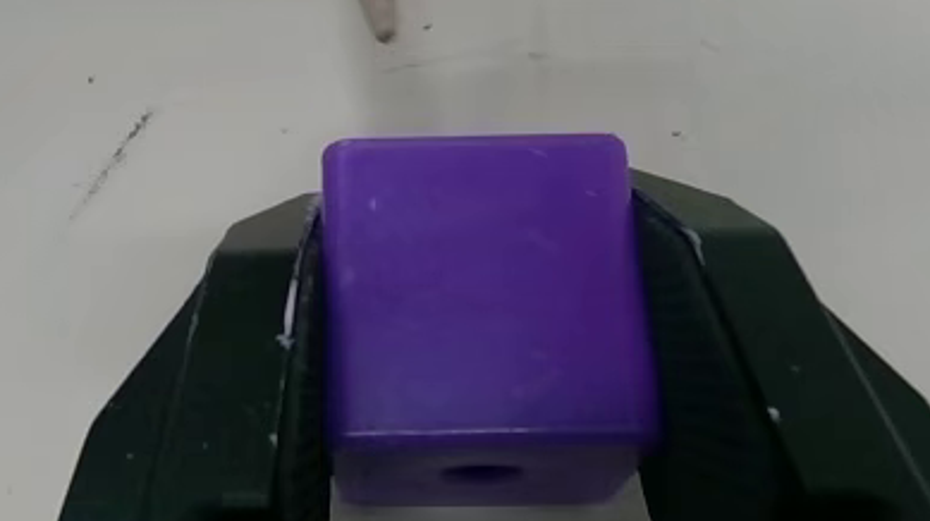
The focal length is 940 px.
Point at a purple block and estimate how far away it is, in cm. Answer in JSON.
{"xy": [488, 352], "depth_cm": 7.8}
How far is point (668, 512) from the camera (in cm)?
7.8
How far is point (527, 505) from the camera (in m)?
0.094
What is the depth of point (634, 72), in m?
0.123
